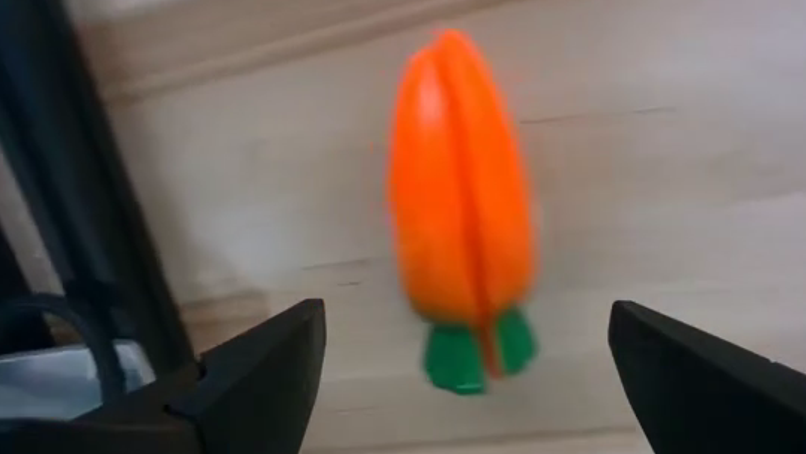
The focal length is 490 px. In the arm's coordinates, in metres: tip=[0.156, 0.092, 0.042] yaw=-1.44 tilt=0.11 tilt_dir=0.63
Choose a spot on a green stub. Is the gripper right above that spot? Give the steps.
Green stub: at (454, 360)
Going straight down, the gripper lands at: (467, 289)
Offset right in the image ≈ -0.003 m
Offset up in the image ≈ -0.023 m
Image right, in the arm's axes = (cos(yaw), sin(yaw)) = (cos(-1.44), sin(-1.44)) = (0.130, -0.991)
Image up, in the arm's axes = (-sin(yaw), cos(yaw)) = (0.991, 0.130)
Move = offset right × image right + offset up × image up = -0.003 × (0.130, -0.991) + (-0.023) × (0.991, 0.130) = (-0.023, 0.000) m
New position = tip + move = (0.156, 0.092) + (-0.023, 0.000) = (0.133, 0.092) m
Distance to move = √((-0.023)² + 0.000²) = 0.023 m
Lined up (within 0.02 m)? 0.023 ≥ 0.02, so no
